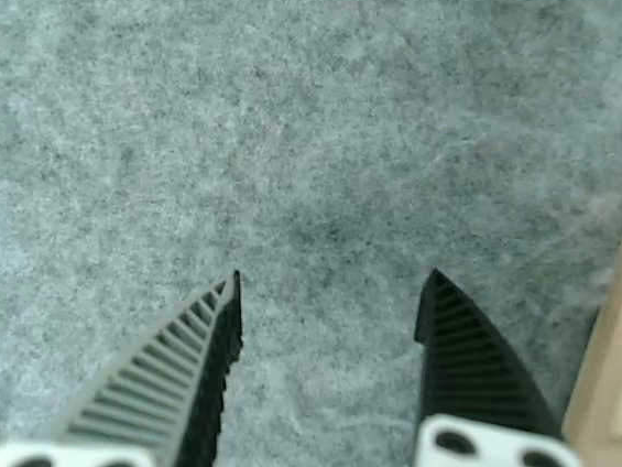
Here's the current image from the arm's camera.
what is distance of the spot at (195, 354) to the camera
Around 0.098 metres.
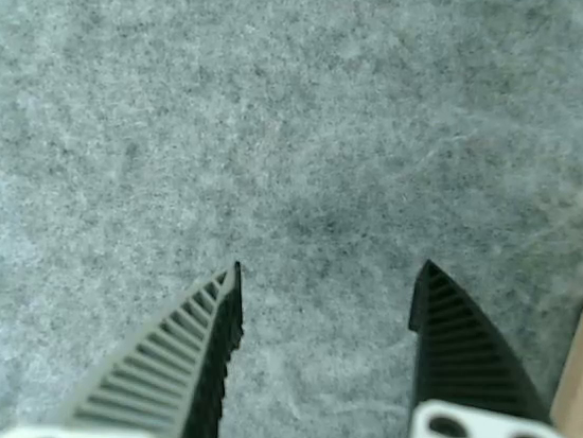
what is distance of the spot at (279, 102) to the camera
Around 0.157 metres.
